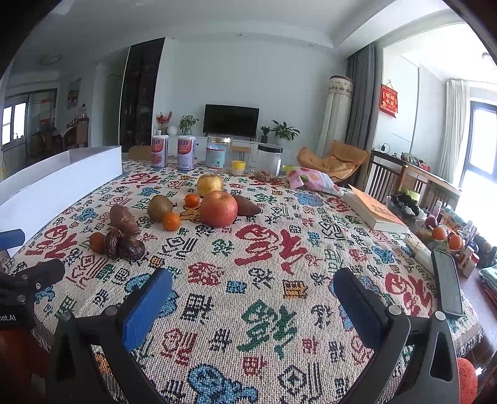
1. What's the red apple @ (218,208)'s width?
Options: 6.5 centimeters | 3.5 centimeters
6.5 centimeters
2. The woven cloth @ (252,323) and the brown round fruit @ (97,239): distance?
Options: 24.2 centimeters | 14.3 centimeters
24.2 centimeters
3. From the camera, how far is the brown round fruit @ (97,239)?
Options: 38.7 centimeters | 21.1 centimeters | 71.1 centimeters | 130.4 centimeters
21.1 centimeters
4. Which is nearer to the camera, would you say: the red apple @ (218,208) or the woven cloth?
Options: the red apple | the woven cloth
the woven cloth
